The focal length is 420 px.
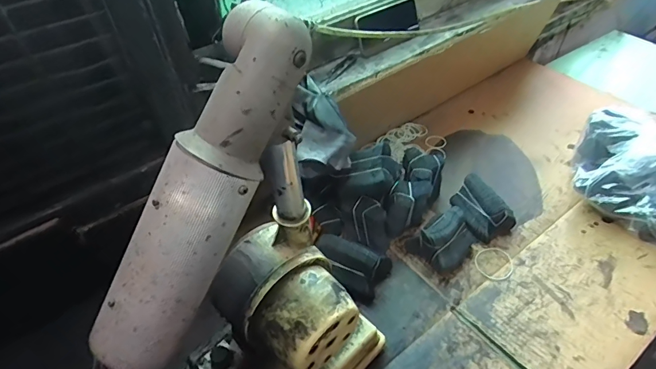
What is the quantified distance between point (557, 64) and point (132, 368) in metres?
1.083

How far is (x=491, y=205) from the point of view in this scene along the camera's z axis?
2.214 ft

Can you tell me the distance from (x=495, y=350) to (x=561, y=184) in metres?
0.356

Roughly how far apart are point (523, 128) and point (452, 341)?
52.6cm

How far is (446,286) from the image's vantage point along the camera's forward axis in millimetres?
635

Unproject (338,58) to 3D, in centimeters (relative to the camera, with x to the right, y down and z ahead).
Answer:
(2.1, -25.0, 82.4)

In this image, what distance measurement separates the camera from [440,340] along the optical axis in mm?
579

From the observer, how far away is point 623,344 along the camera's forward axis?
54.4cm

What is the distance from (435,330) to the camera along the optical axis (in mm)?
588

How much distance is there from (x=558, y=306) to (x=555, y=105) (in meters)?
0.492

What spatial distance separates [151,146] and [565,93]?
2.789ft

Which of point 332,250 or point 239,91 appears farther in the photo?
point 332,250

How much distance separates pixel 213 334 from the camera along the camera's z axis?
54.7 cm

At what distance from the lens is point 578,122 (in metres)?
0.874

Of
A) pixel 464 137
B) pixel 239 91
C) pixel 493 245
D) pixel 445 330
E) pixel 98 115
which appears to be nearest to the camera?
pixel 239 91

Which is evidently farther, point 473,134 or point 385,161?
point 473,134

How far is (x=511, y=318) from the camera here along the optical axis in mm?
585

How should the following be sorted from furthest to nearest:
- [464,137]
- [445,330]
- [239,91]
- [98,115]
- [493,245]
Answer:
[464,137] > [493,245] > [445,330] > [98,115] > [239,91]

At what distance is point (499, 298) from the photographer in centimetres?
61.4

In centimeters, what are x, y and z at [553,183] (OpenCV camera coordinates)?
(41.2, -0.3, 76.0)

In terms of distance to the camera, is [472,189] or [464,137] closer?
[472,189]

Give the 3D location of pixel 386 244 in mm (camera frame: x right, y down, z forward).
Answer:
(95, 98, 680)

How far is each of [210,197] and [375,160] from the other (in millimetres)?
409
